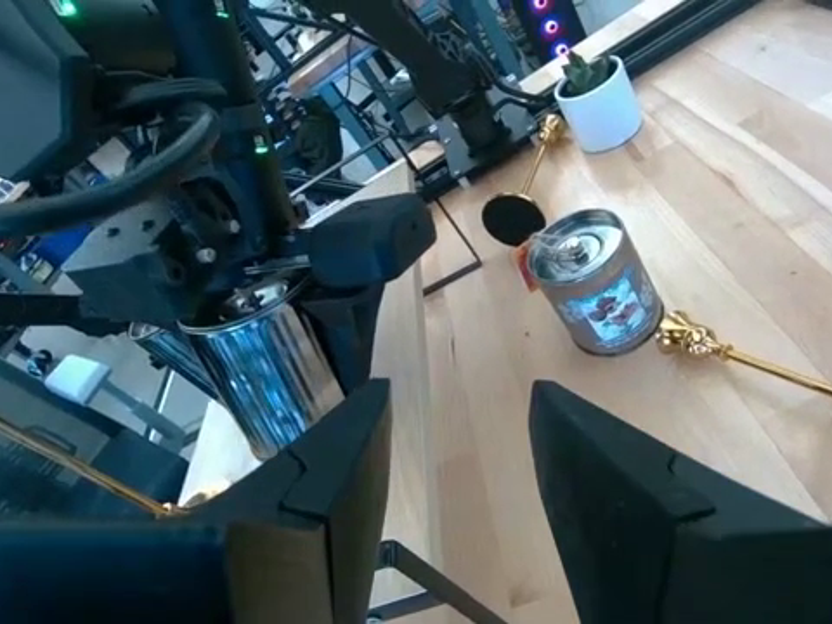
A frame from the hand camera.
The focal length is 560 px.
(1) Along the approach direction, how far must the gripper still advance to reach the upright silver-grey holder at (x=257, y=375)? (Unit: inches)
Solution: 5.6 inches
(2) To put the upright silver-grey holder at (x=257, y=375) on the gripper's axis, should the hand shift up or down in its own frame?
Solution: down
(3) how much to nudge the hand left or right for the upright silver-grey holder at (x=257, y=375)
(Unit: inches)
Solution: 3.4 inches left
